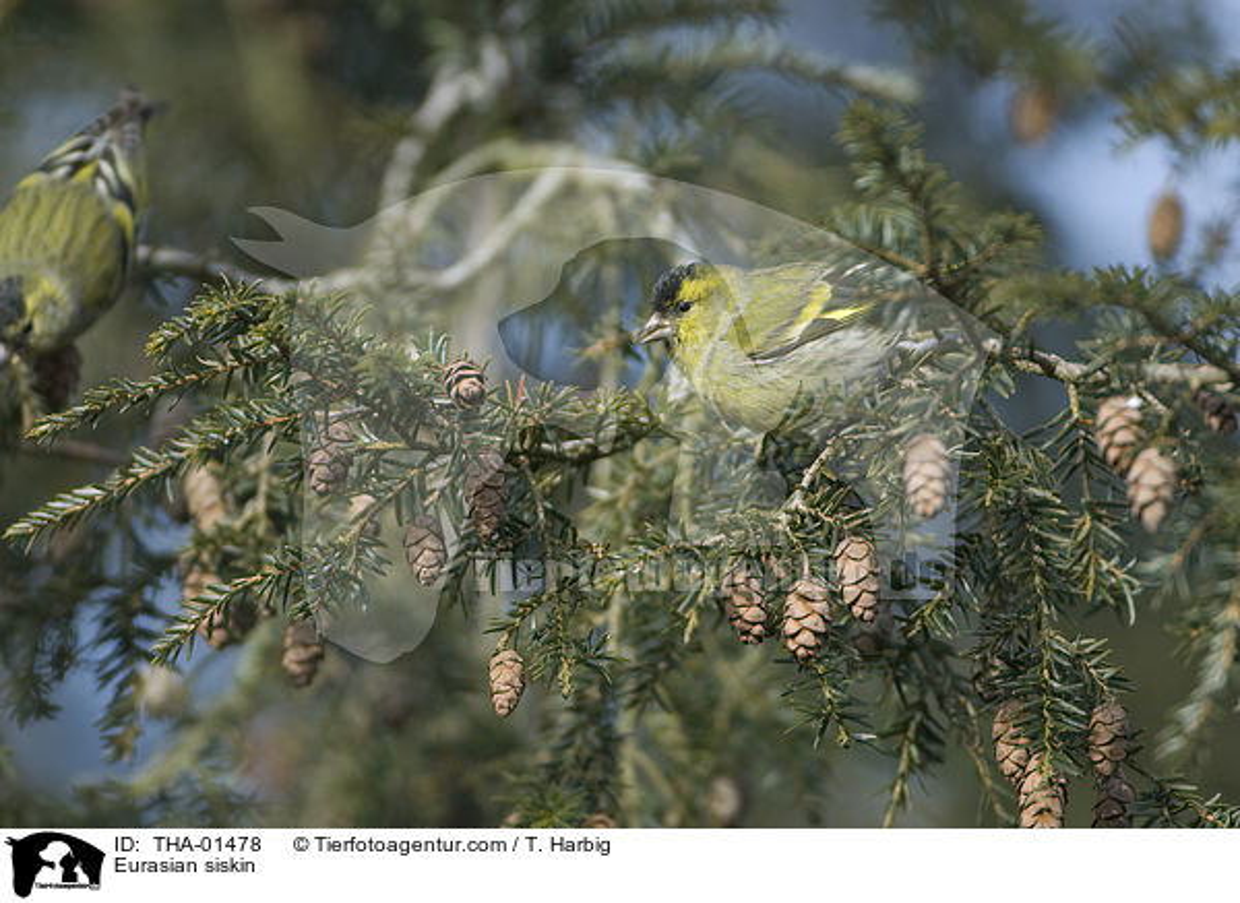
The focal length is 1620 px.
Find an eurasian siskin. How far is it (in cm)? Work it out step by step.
Pixel: (767, 333)
Opposite edges: (639, 333), (889, 337)
Size in pixels = sqrt((889 - 639)^2 + (337 - 333)^2) = 250 px
True size: about 8.7 cm
Distance from the camera = focal length * true size / size in pixels = 1620 * 8.7 / 250 = 56.4 cm
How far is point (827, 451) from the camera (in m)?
0.53
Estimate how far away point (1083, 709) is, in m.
0.54
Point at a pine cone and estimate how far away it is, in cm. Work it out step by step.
Pixel: (858, 575)
Opposite edges: (852, 536), (864, 620)
Size in pixels = sqrt((864 - 852)^2 + (620 - 536)^2) = 85 px
True size: about 2.7 cm
Distance from the camera = focal length * true size / size in pixels = 1620 * 2.7 / 85 = 51.5 cm
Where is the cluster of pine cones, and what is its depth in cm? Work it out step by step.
Pixel: (802, 598)
Opposite edges: (728, 618), (877, 579)
Size in pixels = sqrt((877 - 728)^2 + (618 - 579)^2) = 154 px
True size: about 4.9 cm
Distance from the camera = focal length * true size / size in pixels = 1620 * 4.9 / 154 = 51.5 cm
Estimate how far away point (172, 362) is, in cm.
55.7
